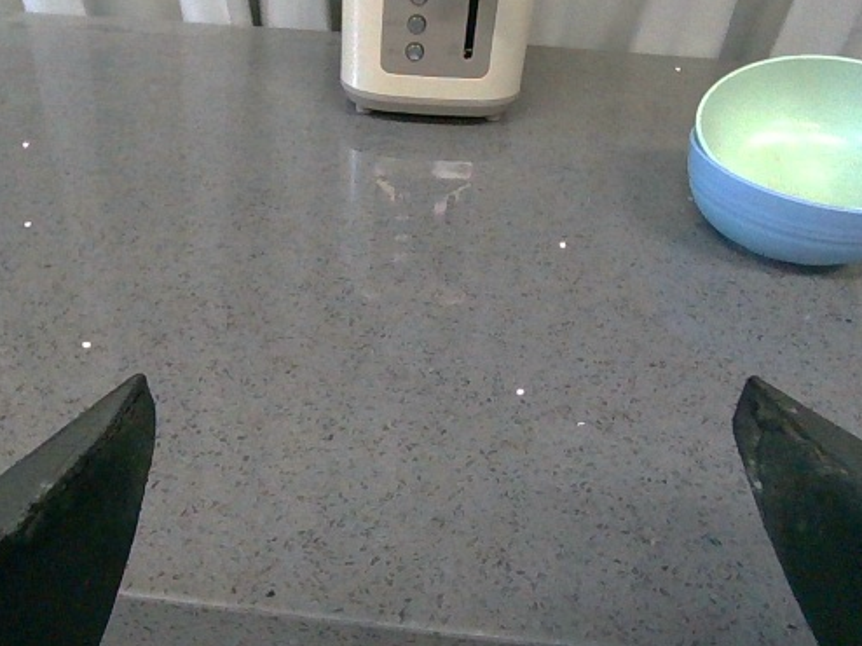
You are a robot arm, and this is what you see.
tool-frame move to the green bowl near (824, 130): 27.8cm to the right, 8.1cm down and 34.0cm forward
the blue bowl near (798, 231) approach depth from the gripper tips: 26.4cm
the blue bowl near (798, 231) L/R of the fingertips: right
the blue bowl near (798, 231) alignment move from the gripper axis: 23.0cm to the right and 11.3cm down
